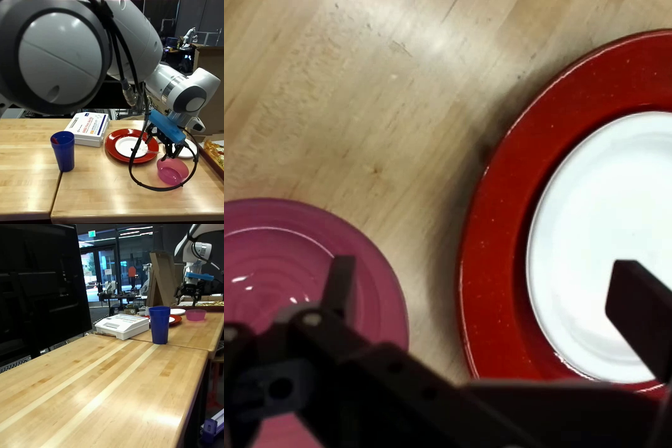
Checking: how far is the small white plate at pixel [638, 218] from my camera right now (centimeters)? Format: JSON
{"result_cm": 27.6}
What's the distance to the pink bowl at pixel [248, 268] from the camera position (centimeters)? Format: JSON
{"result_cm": 20.8}
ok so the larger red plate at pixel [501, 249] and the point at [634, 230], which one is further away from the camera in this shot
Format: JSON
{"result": "point at [634, 230]"}
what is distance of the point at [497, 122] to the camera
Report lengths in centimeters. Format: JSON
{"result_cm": 24.7}
